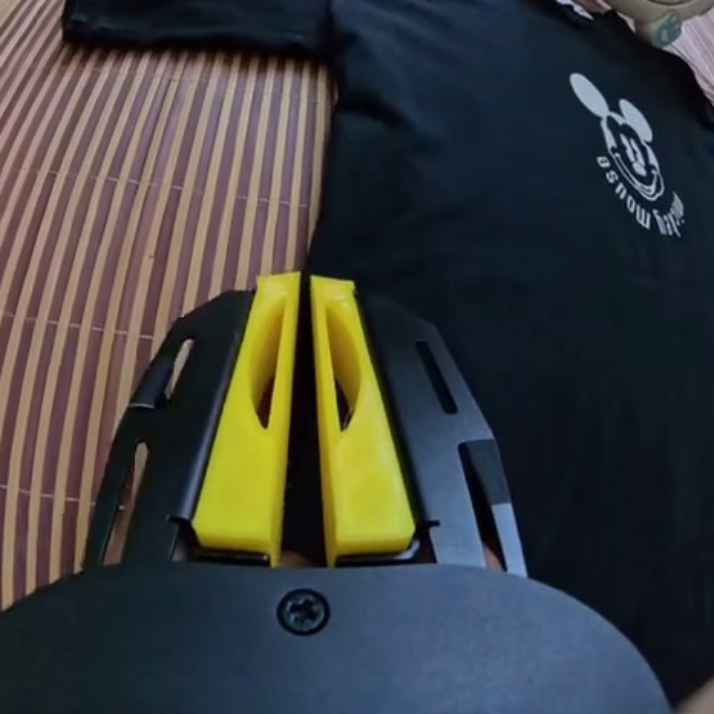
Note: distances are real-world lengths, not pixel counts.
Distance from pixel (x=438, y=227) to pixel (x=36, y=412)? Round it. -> 20 cm
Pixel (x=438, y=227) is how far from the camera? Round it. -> 21 cm
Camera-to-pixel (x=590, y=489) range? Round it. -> 22 cm
